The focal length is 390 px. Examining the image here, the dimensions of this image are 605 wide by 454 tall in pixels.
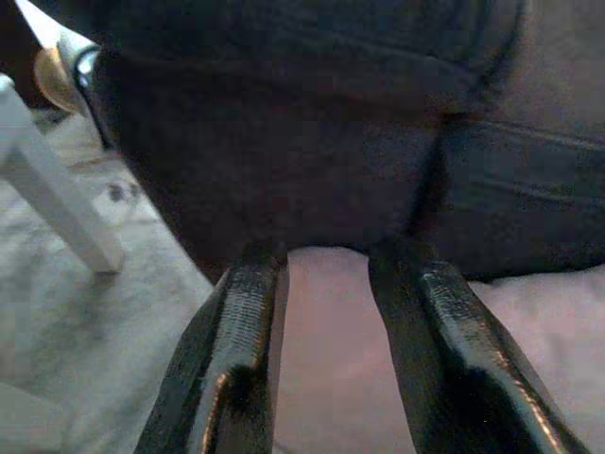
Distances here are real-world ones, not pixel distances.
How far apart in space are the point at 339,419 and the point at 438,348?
0.310 meters

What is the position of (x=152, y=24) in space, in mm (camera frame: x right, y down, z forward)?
(-69, -86, 166)

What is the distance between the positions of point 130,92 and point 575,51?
0.308 metres

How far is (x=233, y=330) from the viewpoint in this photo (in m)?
0.061

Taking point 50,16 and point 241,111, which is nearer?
point 50,16

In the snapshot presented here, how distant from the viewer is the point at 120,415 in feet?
1.891

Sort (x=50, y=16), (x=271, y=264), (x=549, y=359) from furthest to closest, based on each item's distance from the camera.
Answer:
(x=549, y=359) → (x=50, y=16) → (x=271, y=264)

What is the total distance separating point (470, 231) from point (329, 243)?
120 millimetres

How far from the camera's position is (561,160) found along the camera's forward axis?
274 millimetres

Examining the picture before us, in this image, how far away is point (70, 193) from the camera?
0.594 m

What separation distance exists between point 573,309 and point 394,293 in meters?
0.313

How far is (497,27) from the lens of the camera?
18.0cm

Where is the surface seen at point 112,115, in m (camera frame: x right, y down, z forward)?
(-0.126, -0.068, 0.244)

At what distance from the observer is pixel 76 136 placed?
0.994 m

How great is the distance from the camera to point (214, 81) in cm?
20.8

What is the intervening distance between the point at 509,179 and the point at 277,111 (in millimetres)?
175

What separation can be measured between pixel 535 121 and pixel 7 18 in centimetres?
113.2

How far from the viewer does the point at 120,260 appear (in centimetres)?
75.5

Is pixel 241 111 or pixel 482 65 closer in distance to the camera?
pixel 482 65

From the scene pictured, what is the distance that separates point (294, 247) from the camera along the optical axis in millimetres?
357

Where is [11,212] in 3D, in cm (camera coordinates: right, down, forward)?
(-66.8, -2.1, 84.8)

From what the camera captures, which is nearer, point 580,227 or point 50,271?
point 580,227

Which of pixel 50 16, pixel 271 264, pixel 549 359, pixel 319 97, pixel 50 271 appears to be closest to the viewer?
pixel 271 264
